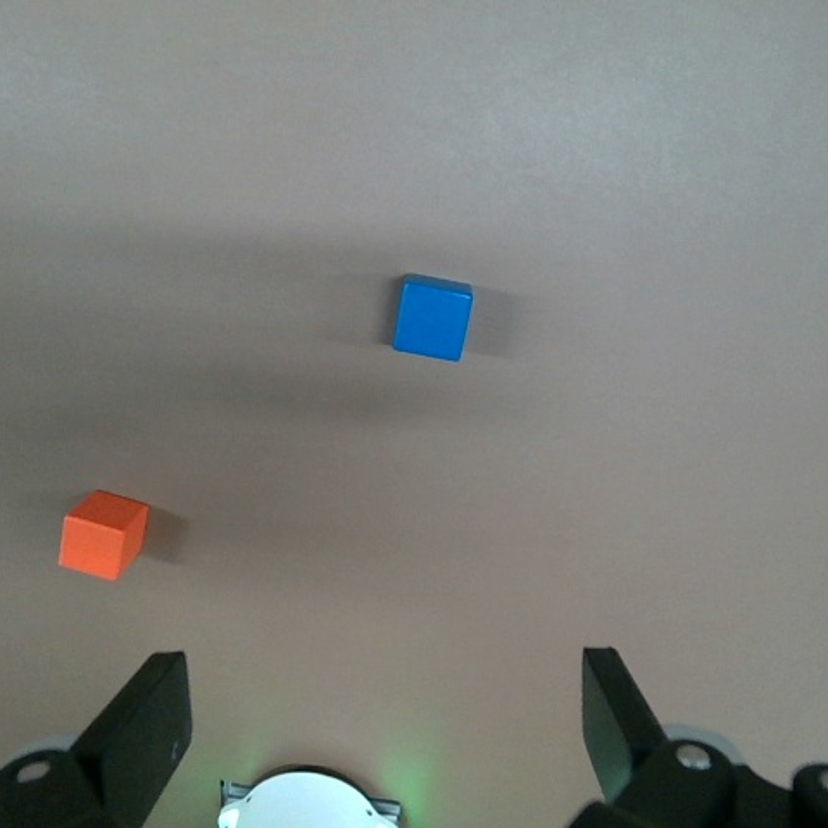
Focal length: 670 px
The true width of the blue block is 5 cm.
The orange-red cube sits 54 cm from the camera.
